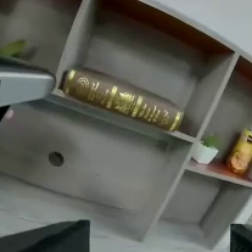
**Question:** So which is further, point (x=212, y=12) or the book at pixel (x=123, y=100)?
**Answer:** Point (x=212, y=12)

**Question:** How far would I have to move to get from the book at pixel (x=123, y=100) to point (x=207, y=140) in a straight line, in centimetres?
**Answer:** 24.5 centimetres

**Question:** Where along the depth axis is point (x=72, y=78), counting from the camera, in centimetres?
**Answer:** 31.4 centimetres

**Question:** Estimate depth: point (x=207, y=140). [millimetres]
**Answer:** 426 millimetres

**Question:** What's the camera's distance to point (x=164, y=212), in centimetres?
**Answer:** 58.5 centimetres

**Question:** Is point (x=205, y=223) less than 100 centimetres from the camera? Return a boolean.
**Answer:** True

